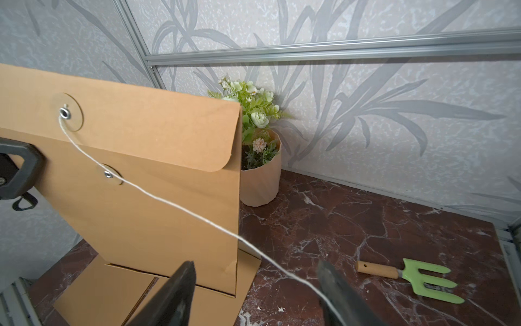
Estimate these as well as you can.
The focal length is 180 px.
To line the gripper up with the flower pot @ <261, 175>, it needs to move 1.4 cm to the right.
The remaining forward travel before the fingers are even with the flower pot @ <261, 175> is 37.1 cm.
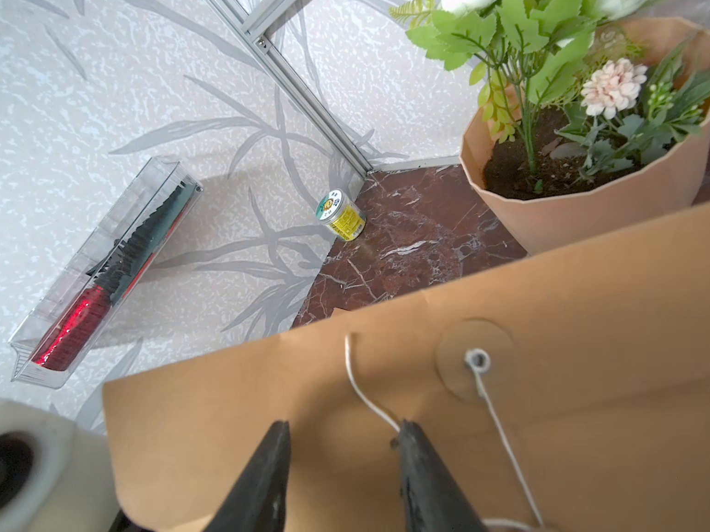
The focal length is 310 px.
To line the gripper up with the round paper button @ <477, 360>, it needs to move 4.0 cm to the right.
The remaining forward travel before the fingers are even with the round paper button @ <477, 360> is 0.9 cm.
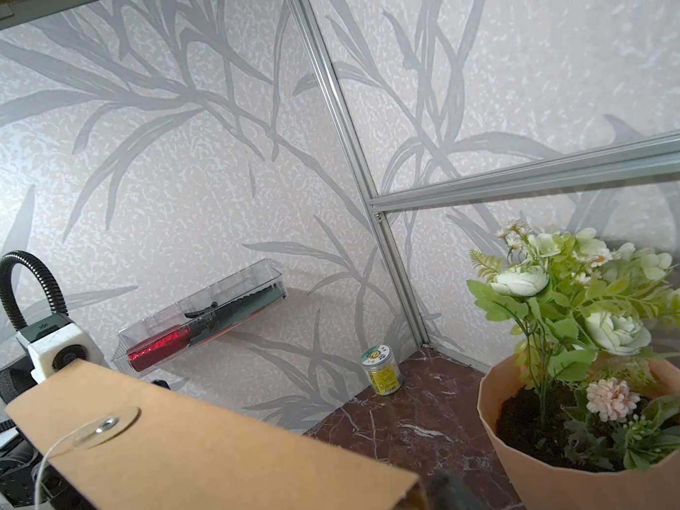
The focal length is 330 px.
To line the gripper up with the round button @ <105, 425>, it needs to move 8.4 cm to the left.
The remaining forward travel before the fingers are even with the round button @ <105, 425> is 3.1 cm.
